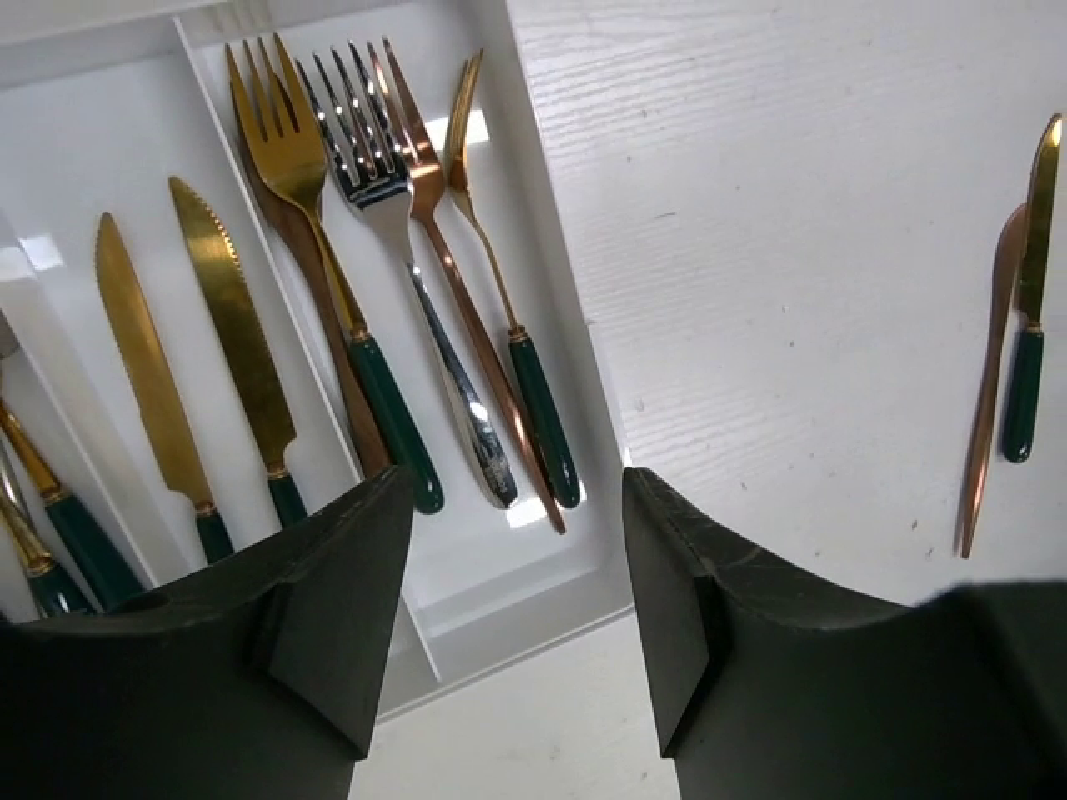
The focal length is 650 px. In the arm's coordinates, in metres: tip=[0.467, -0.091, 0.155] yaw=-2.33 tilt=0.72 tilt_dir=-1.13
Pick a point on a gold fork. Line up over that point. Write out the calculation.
Gold fork: pixel (279, 137)
Where the gripper would land: (430, 379)
Offset right in the image: about -0.051 m
Offset up in the image: about 0.093 m
Image right, in the arm's axes = (cos(yaw), sin(yaw)) = (cos(-2.33), sin(-2.33)) = (-0.688, -0.725)
Image up, in the arm's axes = (-sin(yaw), cos(yaw)) = (0.725, -0.688)
Move = offset right * image right + offset up * image up = -0.051 * (-0.688, -0.725) + 0.093 * (0.725, -0.688) = (0.103, -0.027) m
Target = tip + move = (0.467, -0.091) + (0.103, -0.027) = (0.570, -0.118) m
Distance to move = sqrt(0.103^2 + (-0.027)^2) = 0.106 m
Lined up to begin with (within 0.02 m)? 0.106 >= 0.02, so no
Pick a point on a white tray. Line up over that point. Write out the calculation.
White tray: pixel (112, 109)
Where the gripper would land: (430, 379)
Offset right in the image: about -0.104 m
Offset up in the image: about 0.101 m
Image right, in the arm's axes = (cos(yaw), sin(yaw)) = (cos(-2.33), sin(-2.33)) = (-0.688, -0.725)
Image up, in the arm's axes = (-sin(yaw), cos(yaw)) = (0.725, -0.688)
Move = offset right * image right + offset up * image up = -0.104 * (-0.688, -0.725) + 0.101 * (0.725, -0.688) = (0.145, 0.006) m
Target = tip + move = (0.467, -0.091) + (0.145, 0.006) = (0.612, -0.085) m
Distance to move = sqrt(0.145^2 + 0.006^2) = 0.145 m
Lined up to begin with (within 0.02 m)? 0.145 >= 0.02, so no
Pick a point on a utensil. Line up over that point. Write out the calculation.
Utensil: pixel (157, 395)
Where the gripper would land: (430, 379)
Offset right in the image: about -0.103 m
Offset up in the image: about 0.001 m
Image right, in the arm's axes = (cos(yaw), sin(yaw)) = (cos(-2.33), sin(-2.33)) = (-0.688, -0.725)
Image up, in the arm's axes = (-sin(yaw), cos(yaw)) = (0.725, -0.688)
Move = offset right * image right + offset up * image up = -0.103 * (-0.688, -0.725) + 0.001 * (0.725, -0.688) = (0.072, 0.074) m
Target = tip + move = (0.467, -0.091) + (0.072, 0.074) = (0.539, -0.017) m
Distance to move = sqrt(0.072^2 + 0.074^2) = 0.103 m
Lined up to begin with (within 0.02 m)? 0.103 >= 0.02, so no
